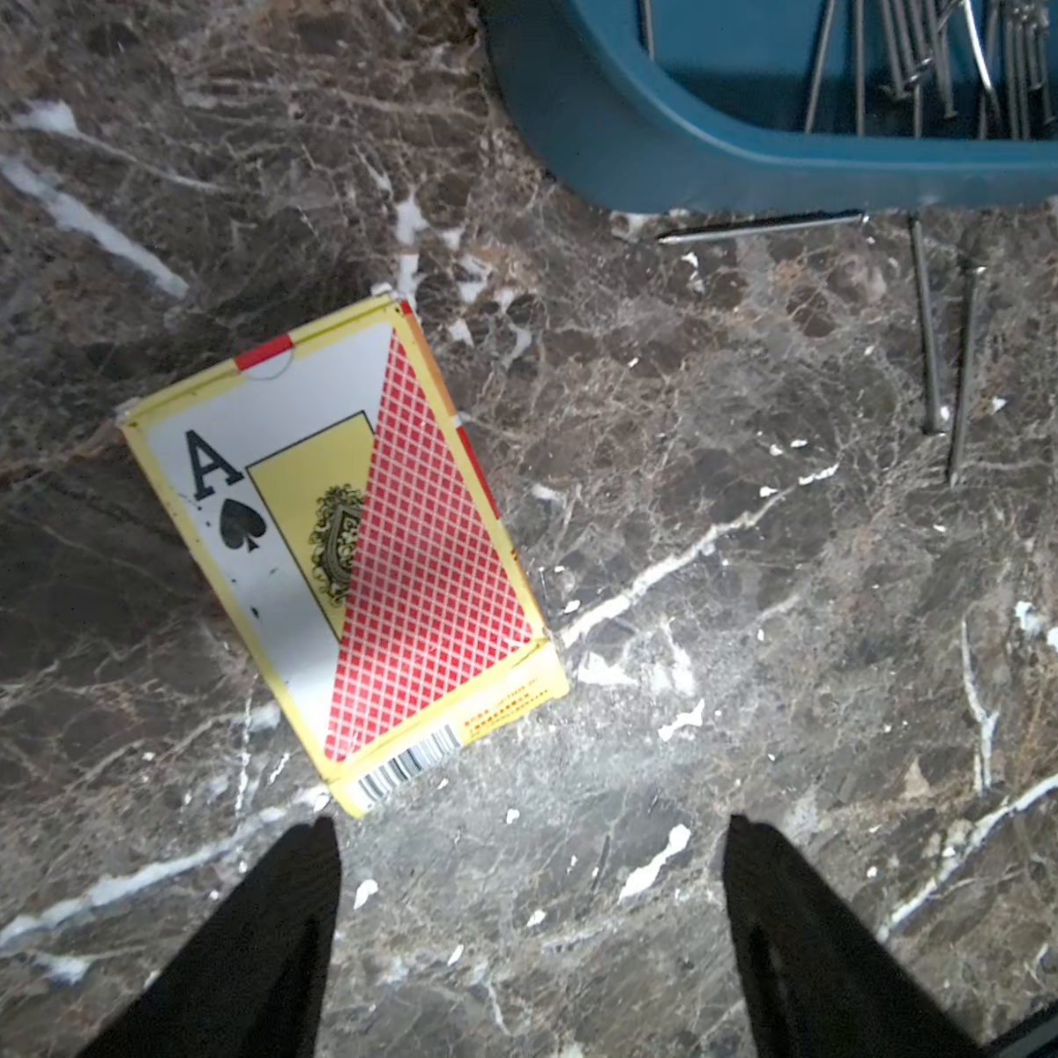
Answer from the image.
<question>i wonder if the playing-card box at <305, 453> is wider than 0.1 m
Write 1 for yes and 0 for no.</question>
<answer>0</answer>
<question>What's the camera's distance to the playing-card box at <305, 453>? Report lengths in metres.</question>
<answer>0.136 m.</answer>
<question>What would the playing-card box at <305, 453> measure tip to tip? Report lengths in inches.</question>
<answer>4.0 in.</answer>
